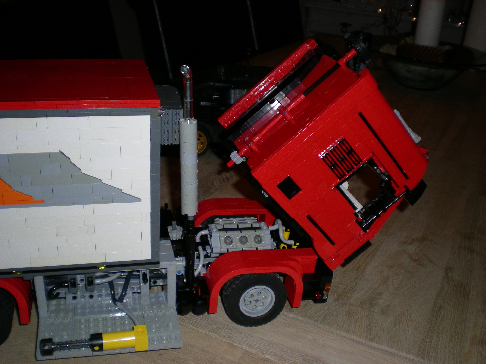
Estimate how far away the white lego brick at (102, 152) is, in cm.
44.1
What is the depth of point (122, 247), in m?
0.475
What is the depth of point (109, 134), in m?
0.433
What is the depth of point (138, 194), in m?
0.457
